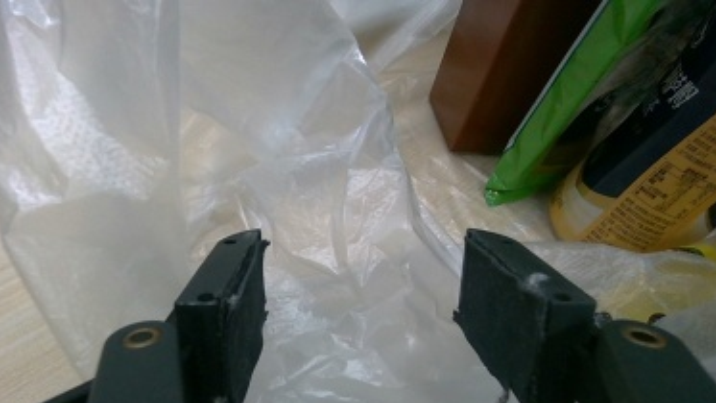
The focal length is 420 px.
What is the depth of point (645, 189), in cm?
17.6
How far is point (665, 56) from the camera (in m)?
0.171
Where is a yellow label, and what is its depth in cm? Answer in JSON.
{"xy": [690, 177], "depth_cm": 16.4}
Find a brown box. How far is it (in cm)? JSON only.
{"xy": [511, 37], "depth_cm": 18.8}
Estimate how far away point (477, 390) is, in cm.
15.8
